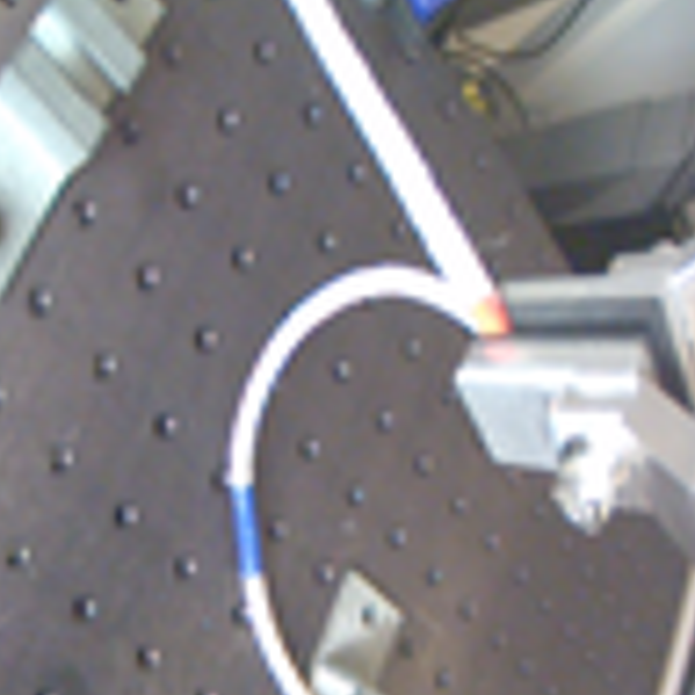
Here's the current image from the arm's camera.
The camera sees the surface at <430, 54> at a depth of 311 mm.
The distance separating the surface at <141, 358> and the surface at <430, 54> is roughly 159 mm.
Subtracting the depth of the surface at <141, 358> from that of the surface at <647, 228> gives 873 mm.
Between the surface at <380, 365> and the surface at <228, 264>, the more distant from the lens is the surface at <380, 365>.
The camera is separated from the surface at <177, 155> by 239 mm.
As far as I can tell, the surface at <459, 597> is 317 mm from the camera.
A string stretched from the surface at <177, 155> to the surface at <459, 597> would measure 182 mm.
